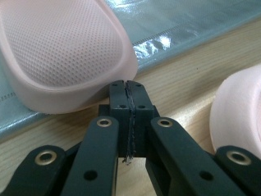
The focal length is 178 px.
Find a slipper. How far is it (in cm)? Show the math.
Location: (63, 53)
Edge pixels: (2, 63), (124, 30)
Apparent size = √((124 − 2)² + (63 − 30)²) = 126 px
Real size ≈ 8.2 cm
Depth = focal length × real size ÷ apparent size = 178 × 8.2 ÷ 126 = 11.6 cm
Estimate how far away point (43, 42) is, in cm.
11.2
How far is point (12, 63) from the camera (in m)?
0.107
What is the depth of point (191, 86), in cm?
14.5
